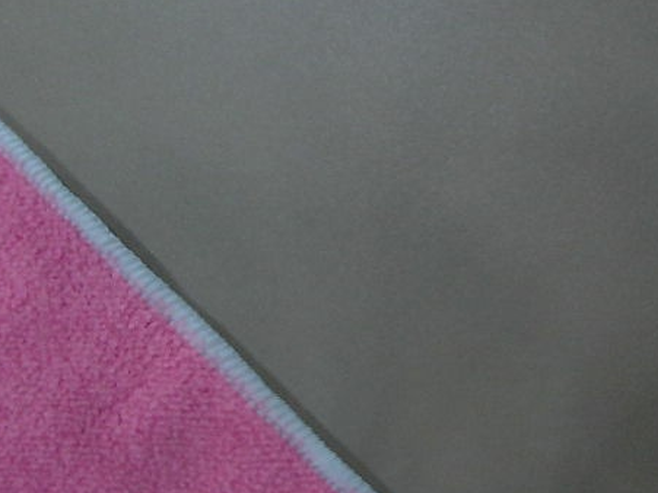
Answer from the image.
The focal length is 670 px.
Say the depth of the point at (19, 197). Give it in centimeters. 19.3 cm or so.
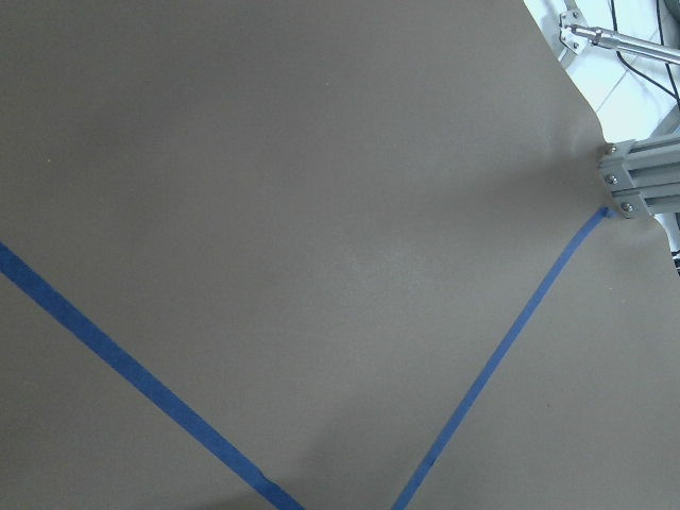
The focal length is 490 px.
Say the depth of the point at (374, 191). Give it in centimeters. 33.4 cm or so.
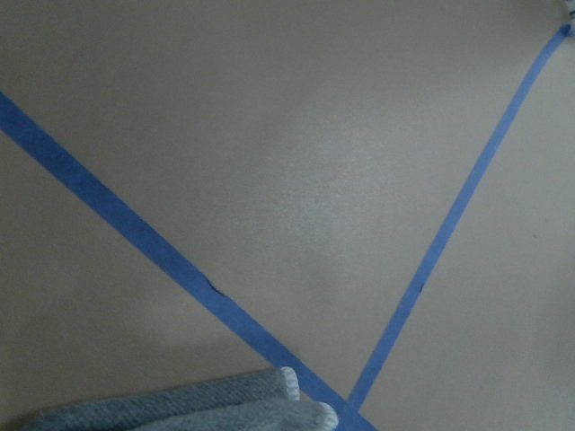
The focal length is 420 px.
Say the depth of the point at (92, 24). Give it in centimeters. 16.8 cm or so.
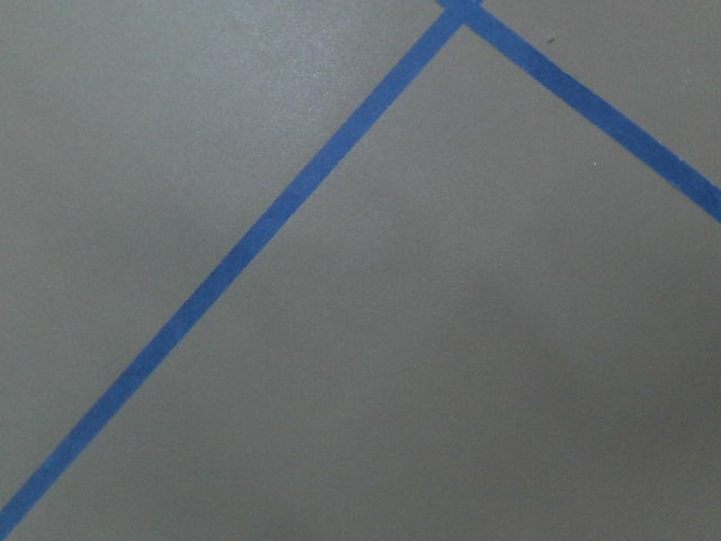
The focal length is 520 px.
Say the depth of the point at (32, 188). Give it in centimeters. 24.9 cm or so.
